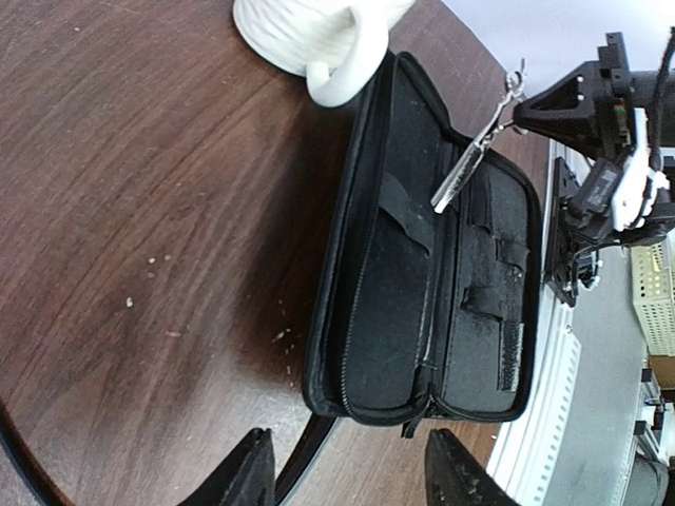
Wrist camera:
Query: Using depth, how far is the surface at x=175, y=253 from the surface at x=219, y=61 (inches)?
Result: 4.7
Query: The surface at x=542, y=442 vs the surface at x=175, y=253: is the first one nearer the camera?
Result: No.
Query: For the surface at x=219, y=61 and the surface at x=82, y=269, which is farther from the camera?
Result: surface at x=219, y=61
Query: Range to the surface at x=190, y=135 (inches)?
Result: 6.5
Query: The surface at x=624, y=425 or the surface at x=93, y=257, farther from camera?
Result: surface at x=624, y=425
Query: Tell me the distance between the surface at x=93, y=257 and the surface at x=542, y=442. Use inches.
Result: 15.1
